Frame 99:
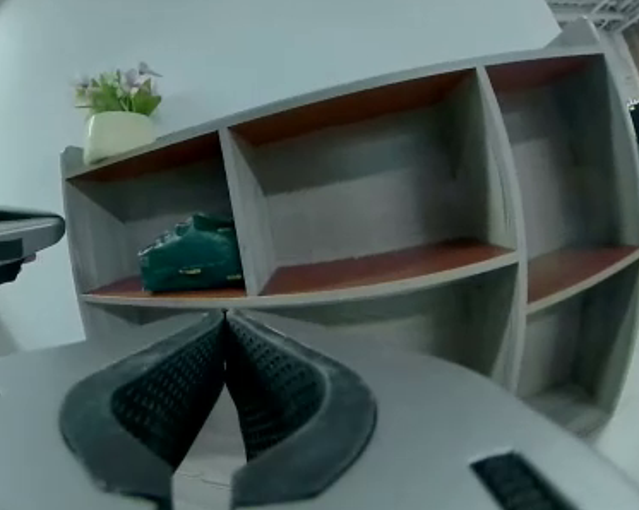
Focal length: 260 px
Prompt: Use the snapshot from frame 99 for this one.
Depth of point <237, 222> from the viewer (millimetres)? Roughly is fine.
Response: I'd say 284 mm.

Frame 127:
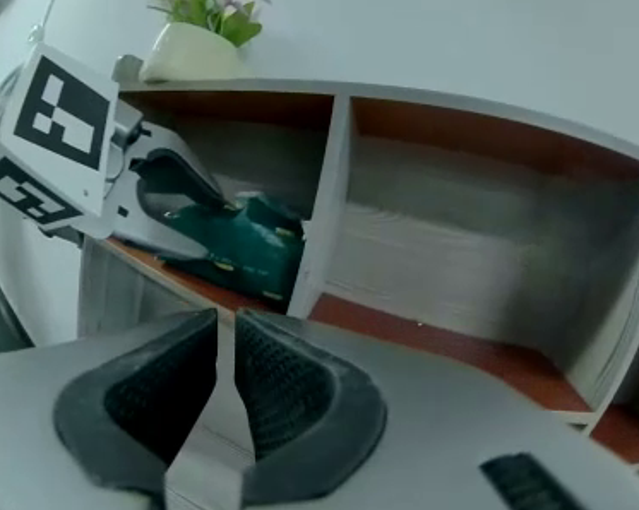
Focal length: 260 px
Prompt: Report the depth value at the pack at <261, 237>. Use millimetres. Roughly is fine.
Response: It's about 236 mm away.

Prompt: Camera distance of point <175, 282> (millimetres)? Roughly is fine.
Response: Roughly 241 mm.

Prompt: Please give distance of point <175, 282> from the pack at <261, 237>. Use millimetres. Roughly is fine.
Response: About 103 mm apart.

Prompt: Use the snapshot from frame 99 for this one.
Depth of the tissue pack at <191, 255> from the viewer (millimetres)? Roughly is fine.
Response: Roughly 306 mm from the viewpoint.

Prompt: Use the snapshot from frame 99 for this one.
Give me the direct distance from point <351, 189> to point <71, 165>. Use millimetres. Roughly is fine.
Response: roughly 472 mm

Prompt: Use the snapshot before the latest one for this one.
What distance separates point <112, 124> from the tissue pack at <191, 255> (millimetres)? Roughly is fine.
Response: Somewhere around 237 mm.

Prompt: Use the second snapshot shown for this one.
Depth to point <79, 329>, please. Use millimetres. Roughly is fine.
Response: 304 mm.

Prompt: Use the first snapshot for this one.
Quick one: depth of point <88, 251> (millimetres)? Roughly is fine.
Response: Around 331 mm.

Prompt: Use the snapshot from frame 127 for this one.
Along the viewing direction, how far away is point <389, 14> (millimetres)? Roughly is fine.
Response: The depth is 259 mm.

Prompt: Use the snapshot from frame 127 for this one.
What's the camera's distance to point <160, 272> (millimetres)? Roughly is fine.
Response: Looks like 246 mm.

